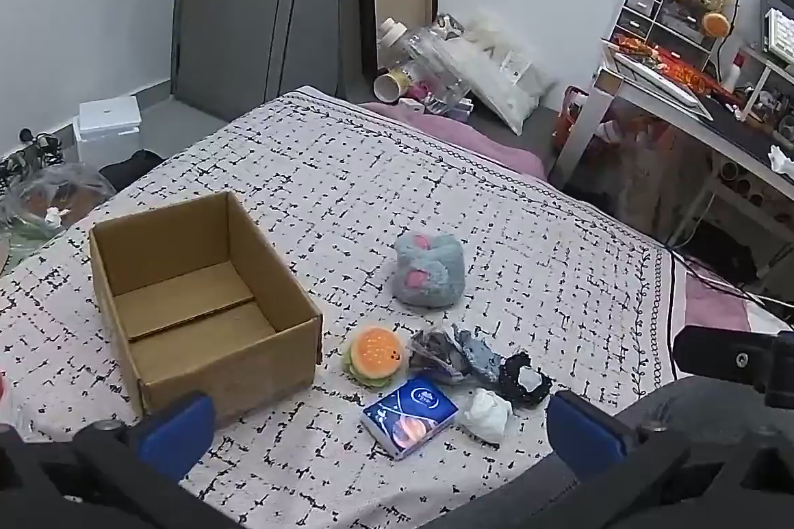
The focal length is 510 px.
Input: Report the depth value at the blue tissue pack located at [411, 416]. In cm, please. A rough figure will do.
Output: 43cm.
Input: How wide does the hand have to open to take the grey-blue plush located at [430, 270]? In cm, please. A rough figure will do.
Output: roughly 8cm
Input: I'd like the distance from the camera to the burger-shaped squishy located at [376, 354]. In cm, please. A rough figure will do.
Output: It's roughly 46cm from the lens.
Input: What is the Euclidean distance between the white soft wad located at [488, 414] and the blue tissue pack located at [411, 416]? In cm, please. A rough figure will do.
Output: I get 7cm.
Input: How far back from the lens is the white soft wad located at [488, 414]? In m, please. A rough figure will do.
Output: Its depth is about 0.44m.
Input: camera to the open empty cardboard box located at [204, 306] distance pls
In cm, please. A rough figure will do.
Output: It's about 50cm away.
